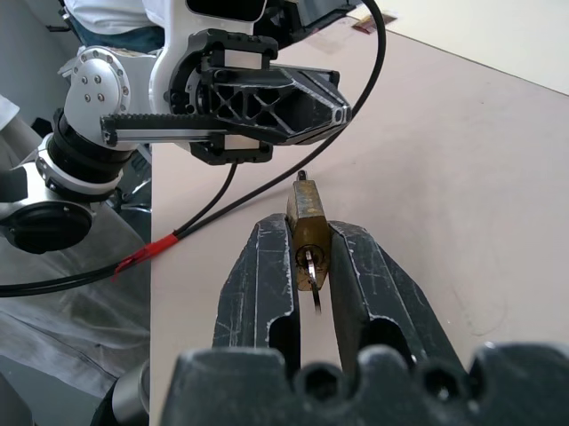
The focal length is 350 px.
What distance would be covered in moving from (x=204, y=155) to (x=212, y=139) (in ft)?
0.047

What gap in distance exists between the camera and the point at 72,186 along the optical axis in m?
0.269

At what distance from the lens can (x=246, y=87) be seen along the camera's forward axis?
0.441ft

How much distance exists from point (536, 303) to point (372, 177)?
14.5cm

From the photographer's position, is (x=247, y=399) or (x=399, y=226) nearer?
(x=247, y=399)

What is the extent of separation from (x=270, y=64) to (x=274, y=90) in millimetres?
52

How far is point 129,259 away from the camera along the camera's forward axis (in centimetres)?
33.2

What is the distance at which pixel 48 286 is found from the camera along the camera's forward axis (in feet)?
0.999

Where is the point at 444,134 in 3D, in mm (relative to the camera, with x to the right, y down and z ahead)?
(138, -66, 295)

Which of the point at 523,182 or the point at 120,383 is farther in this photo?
the point at 120,383

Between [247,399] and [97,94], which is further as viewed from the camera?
[97,94]

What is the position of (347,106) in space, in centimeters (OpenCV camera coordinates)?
(2.1, -3.4, 11.2)

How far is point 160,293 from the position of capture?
29.8cm

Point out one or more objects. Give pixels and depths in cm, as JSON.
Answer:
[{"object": "key", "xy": [311, 264], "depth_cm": 8.9}, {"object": "brass padlock", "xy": [308, 233], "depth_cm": 9.1}]

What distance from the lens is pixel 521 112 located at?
279mm

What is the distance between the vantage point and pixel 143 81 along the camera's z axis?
213 mm

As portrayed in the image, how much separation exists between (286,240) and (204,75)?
0.105 meters

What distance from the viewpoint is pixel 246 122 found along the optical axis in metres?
0.141
